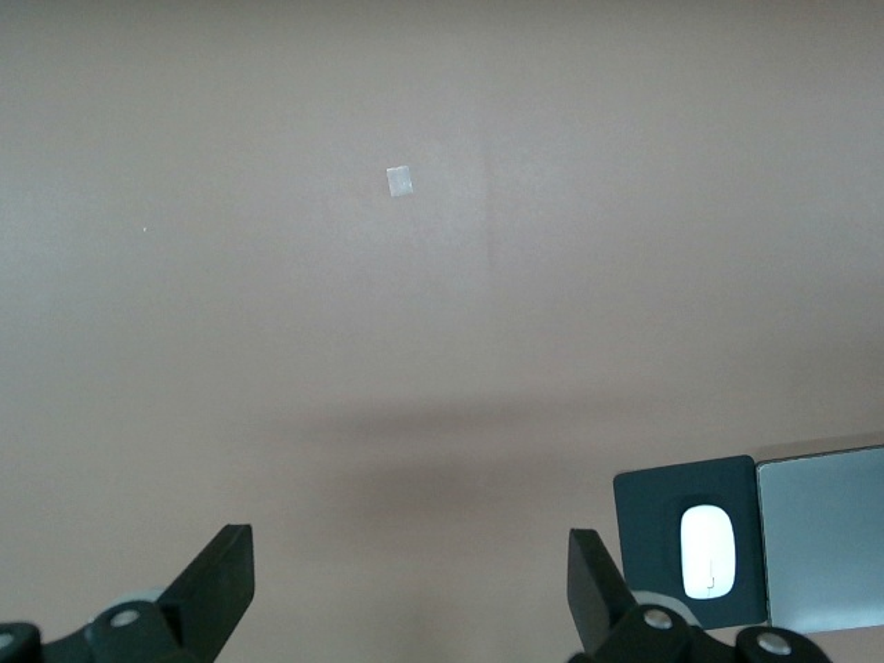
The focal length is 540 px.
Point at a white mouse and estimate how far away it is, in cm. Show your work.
Position in the image: (709, 550)
Edges: (706, 504), (710, 598)
Apparent size = √((710 - 706)² + (598 - 504)²) = 94 px
Real size ≈ 11.2 cm
Depth = focal length × real size / apparent size = 540 × 11.2 / 94 = 64.3 cm
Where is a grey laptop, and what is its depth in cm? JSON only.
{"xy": [826, 532], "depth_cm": 60.8}
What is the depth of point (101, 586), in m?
0.633
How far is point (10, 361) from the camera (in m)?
0.607
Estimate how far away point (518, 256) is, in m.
0.589
